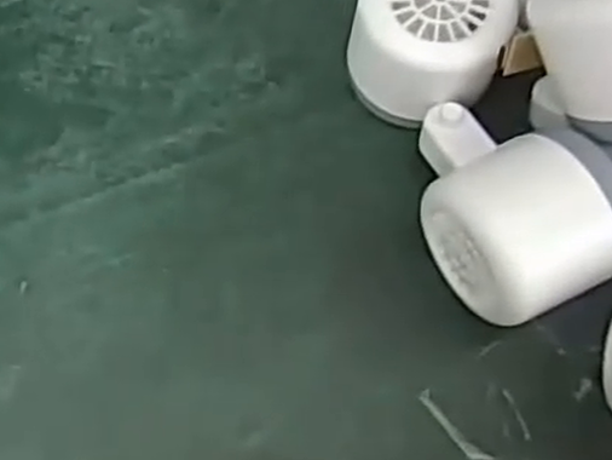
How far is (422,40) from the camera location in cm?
32.5

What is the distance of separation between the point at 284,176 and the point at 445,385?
10.2cm

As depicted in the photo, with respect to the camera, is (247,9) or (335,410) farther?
(247,9)

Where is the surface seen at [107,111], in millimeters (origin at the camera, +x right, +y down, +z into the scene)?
(-85, -51, 360)

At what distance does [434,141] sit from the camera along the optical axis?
0.34 metres

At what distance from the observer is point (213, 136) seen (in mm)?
362

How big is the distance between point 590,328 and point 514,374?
0.03 metres

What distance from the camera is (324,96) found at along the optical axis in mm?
372

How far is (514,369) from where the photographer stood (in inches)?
13.55

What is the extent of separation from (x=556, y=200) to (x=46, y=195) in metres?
0.19

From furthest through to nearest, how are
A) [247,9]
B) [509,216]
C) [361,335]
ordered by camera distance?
1. [247,9]
2. [361,335]
3. [509,216]

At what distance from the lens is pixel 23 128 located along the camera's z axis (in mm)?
353

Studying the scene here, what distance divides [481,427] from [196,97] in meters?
0.17

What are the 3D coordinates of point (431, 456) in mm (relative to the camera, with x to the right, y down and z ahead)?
(45, 84, 333)

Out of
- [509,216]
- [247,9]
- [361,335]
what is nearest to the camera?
[509,216]

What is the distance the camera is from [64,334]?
1.081 feet

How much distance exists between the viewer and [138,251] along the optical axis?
34.2 cm

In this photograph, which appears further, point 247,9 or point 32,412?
point 247,9

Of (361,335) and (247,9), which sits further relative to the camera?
(247,9)

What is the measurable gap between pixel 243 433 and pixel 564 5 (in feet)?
0.62

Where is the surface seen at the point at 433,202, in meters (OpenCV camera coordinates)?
(0.046, -0.010, 0.327)

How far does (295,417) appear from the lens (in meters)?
0.33

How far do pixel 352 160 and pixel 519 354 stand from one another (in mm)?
98
